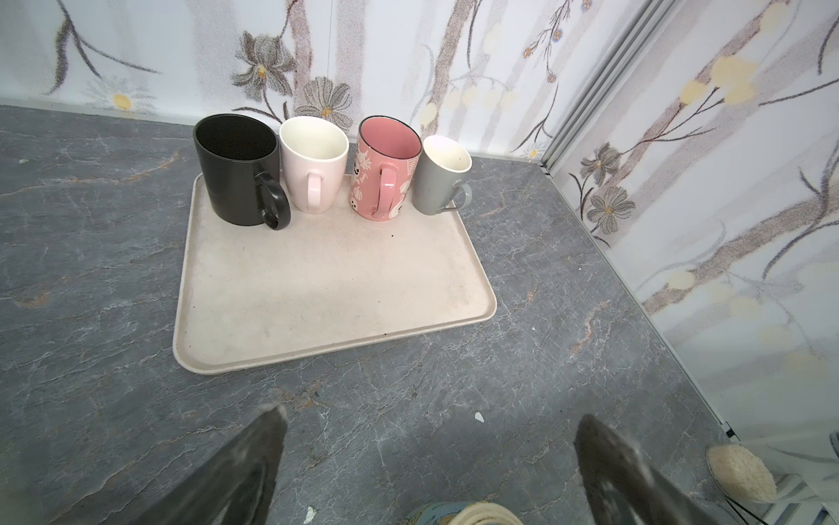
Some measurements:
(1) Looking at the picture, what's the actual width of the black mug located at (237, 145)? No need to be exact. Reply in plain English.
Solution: Close to 82 millimetres.
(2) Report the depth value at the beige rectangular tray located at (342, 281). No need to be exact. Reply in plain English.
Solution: Estimated at 382 millimetres.
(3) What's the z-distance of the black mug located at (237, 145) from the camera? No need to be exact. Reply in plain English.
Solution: Somewhere near 361 millimetres.
